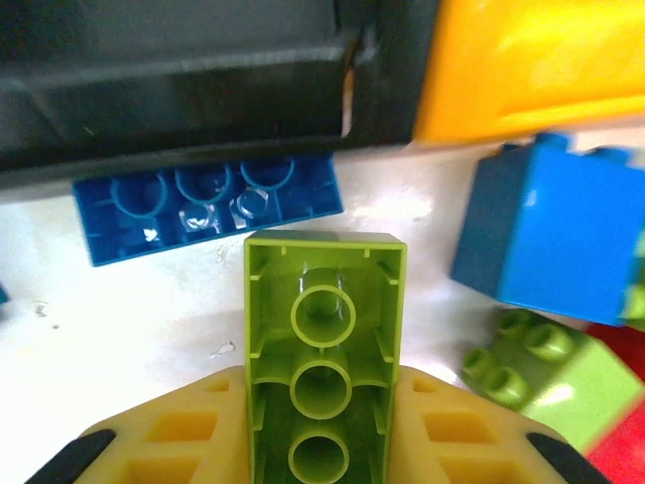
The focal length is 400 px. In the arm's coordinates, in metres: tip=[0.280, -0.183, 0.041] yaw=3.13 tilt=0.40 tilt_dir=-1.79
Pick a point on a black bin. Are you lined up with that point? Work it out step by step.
Black bin: at (180, 81)
Spot straight below the gripper: (319, 390)
Error right in the image: about -0.028 m
Error up in the image: about 0.067 m
Image right, in the arm's axes = (cos(yaw), sin(yaw)) = (cos(3.13), sin(3.13)) = (-1.000, 0.012)
Image up, in the arm's axes = (-sin(yaw), cos(yaw)) = (-0.012, -1.000)
Move = error right * image right + error up * image up = -0.028 * (-1.000, 0.012) + 0.067 * (-0.012, -1.000) = (0.027, -0.067) m
Goal = tip + move = (0.280, -0.183) + (0.027, -0.067) = (0.307, -0.250) m
Length of the move = sqrt(0.027^2 + (-0.067)^2) = 0.072 m
Lined up (within 0.02 m)? 0.072 >= 0.02, so no
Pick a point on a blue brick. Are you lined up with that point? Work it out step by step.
Blue brick: at (207, 208)
Spot straight below the gripper: (319, 390)
Error right in the image: about -0.028 m
Error up in the image: about 0.043 m
Image right, in the arm's axes = (cos(yaw), sin(yaw)) = (cos(3.13), sin(3.13)) = (-1.000, 0.012)
Image up, in the arm's axes = (-sin(yaw), cos(yaw)) = (-0.012, -1.000)
Move = error right * image right + error up * image up = -0.028 * (-1.000, 0.012) + 0.043 * (-0.012, -1.000) = (0.027, -0.043) m
Goal = tip + move = (0.280, -0.183) + (0.027, -0.043) = (0.307, -0.226) m
Length of the move = sqrt(0.027^2 + (-0.043)^2) = 0.051 m
Lined up (within 0.02 m)? 0.051 >= 0.02, so no
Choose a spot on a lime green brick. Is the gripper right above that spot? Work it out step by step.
Lime green brick: at (324, 312)
Spot straight below the gripper: (319, 390)
Error right in the image: about 0.001 m
Error up in the image: about 0.019 m
Image right, in the arm's axes = (cos(yaw), sin(yaw)) = (cos(3.13), sin(3.13)) = (-1.000, 0.012)
Image up, in the arm's axes = (-sin(yaw), cos(yaw)) = (-0.012, -1.000)
Move = error right * image right + error up * image up = 0.001 * (-1.000, 0.012) + 0.019 * (-0.012, -1.000) = (-0.001, -0.019) m
Goal = tip + move = (0.280, -0.183) + (-0.001, -0.019) = (0.279, -0.202) m
Length of the move = sqrt((-0.001)^2 + (-0.019)^2) = 0.019 m
Lined up (within 0.02 m)? 0.019 < 0.02, so yes
